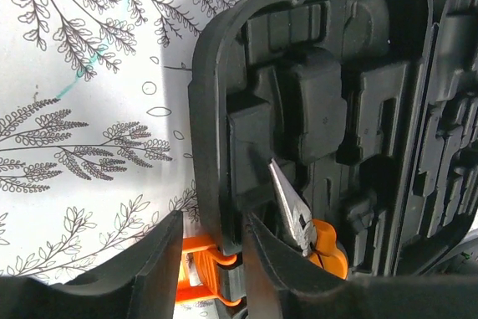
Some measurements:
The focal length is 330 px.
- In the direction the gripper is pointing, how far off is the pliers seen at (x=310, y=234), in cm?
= 0.5
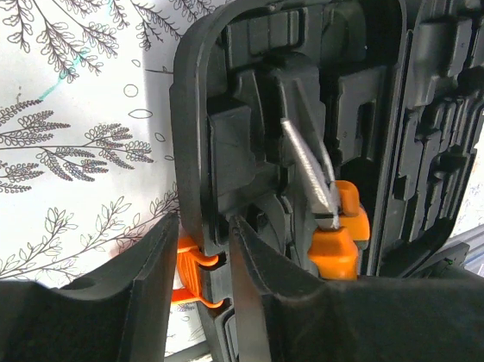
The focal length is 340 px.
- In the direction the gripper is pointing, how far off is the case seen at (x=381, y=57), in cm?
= 10.0
